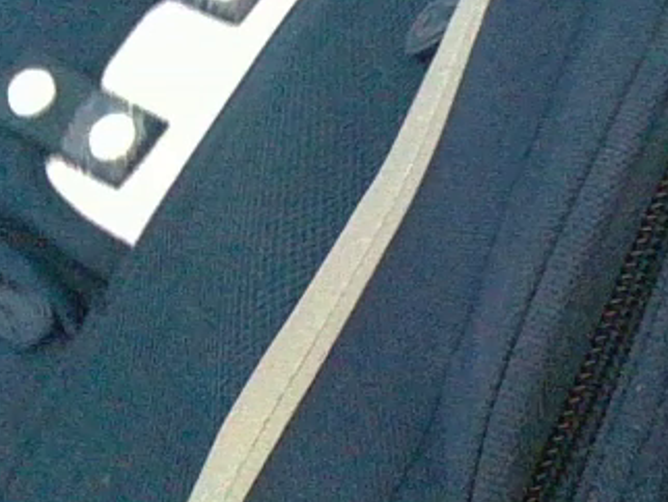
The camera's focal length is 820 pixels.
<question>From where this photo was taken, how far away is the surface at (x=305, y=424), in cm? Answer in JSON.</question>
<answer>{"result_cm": 10.8}</answer>
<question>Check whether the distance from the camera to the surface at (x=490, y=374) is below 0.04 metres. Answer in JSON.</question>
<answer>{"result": false}</answer>
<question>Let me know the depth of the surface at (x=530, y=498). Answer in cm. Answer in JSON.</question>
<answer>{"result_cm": 8.3}</answer>
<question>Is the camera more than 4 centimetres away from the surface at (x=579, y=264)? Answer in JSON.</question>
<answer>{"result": true}</answer>
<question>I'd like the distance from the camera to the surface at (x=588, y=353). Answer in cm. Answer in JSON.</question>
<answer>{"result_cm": 8.6}</answer>
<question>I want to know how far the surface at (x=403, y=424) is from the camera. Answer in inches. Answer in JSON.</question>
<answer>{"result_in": 4.0}</answer>
